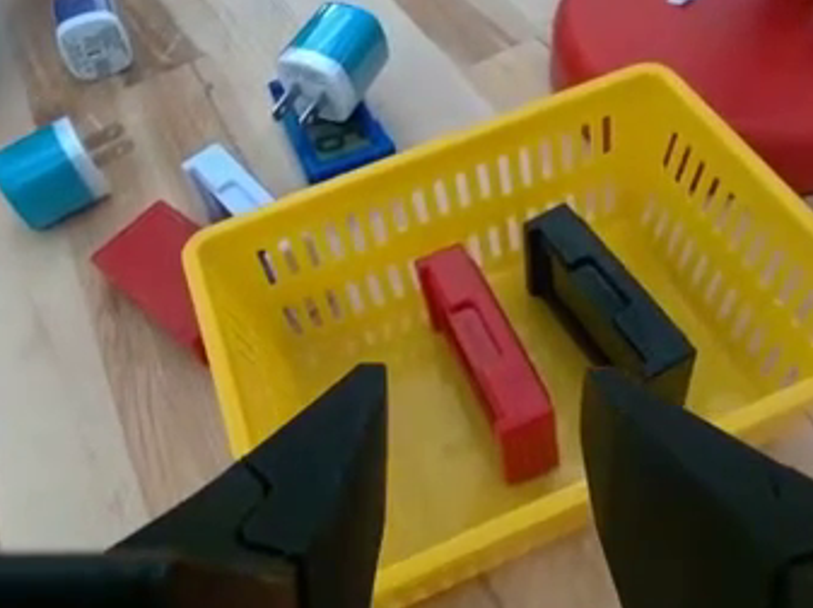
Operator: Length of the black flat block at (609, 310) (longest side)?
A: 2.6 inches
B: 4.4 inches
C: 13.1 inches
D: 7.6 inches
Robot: A
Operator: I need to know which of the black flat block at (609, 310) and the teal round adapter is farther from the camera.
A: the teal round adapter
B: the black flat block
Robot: A
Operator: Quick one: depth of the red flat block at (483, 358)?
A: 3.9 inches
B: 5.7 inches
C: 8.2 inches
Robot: C
